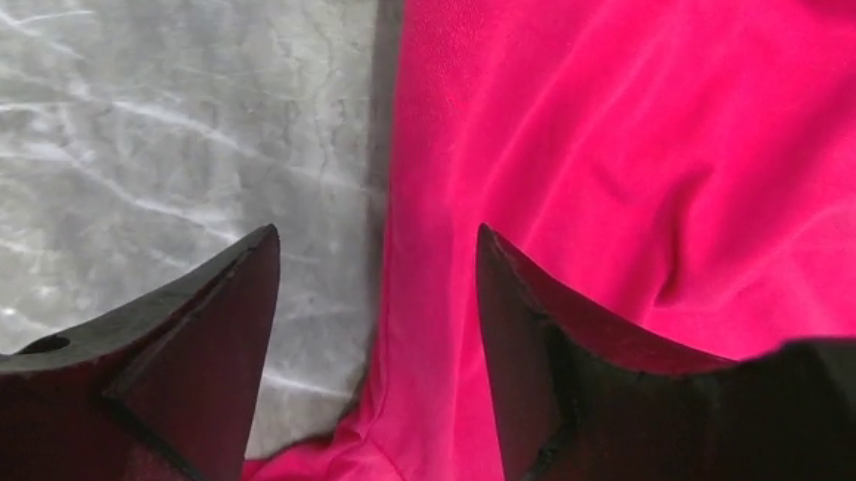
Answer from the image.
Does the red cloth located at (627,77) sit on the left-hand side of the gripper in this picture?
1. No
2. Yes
1. No
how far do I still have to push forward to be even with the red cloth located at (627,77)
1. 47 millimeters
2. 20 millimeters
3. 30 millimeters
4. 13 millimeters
1. 47 millimeters
